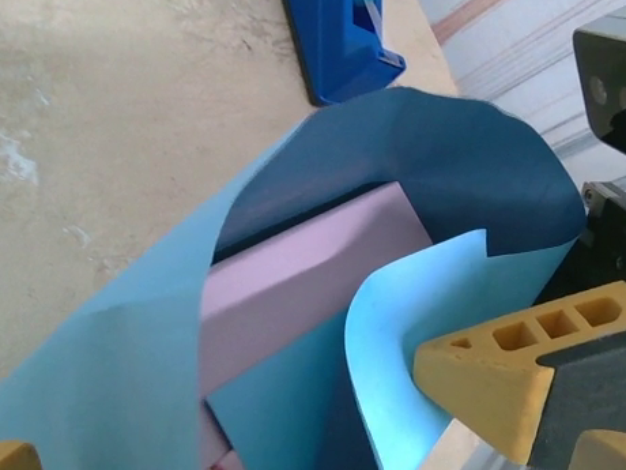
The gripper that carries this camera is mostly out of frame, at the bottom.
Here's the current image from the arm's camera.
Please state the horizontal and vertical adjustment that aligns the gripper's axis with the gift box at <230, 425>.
It's 0.020 meters to the left and 0.034 meters down in the gripper's frame.

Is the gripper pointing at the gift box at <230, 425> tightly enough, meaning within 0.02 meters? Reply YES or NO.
NO

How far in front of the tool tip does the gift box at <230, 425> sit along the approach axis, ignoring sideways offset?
It's 0.044 meters.

